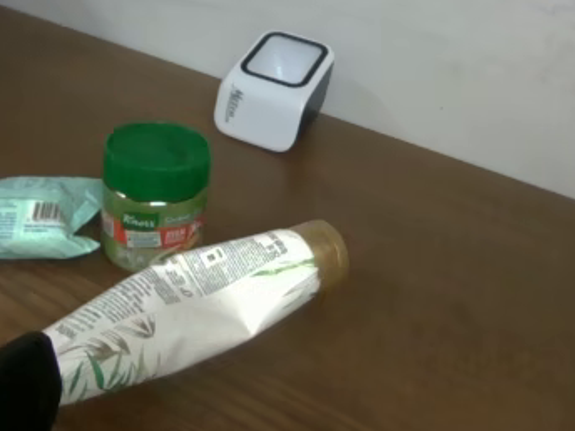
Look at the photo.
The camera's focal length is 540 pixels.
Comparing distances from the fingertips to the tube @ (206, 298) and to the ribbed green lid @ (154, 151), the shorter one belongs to the tube.
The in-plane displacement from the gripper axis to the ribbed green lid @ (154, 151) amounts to 4.2 inches to the left and 2.4 inches down.
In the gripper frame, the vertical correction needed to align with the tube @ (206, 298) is 4.7 inches down.
